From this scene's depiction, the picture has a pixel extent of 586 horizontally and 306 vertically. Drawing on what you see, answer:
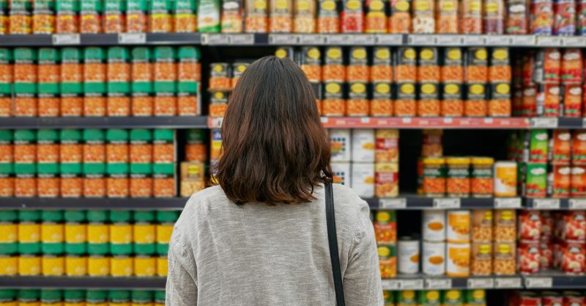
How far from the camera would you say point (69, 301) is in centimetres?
307

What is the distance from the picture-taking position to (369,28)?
2.95m

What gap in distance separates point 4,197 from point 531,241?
323cm

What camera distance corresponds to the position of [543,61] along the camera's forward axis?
300 centimetres

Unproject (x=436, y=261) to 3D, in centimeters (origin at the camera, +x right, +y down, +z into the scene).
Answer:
(88, 66, 302)

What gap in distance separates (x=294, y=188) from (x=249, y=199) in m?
0.09

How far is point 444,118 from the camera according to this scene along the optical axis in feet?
9.64

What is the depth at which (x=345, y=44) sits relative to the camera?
2891 millimetres

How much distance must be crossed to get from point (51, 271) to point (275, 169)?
8.54ft

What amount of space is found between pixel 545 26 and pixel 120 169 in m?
2.71

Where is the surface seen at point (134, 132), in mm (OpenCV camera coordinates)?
(-961, -124, 2996)

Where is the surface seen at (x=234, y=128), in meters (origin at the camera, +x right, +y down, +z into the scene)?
(-0.12, -0.05, 1.03)

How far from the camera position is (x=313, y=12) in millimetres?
2979

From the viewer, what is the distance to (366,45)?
9.73 ft

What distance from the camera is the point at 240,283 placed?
1.05 metres

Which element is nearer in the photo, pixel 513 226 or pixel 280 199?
pixel 280 199

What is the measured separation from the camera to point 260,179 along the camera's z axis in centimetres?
99

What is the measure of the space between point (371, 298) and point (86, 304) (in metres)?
2.56

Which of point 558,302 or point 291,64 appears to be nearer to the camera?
point 291,64

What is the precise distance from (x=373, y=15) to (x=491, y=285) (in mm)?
1763
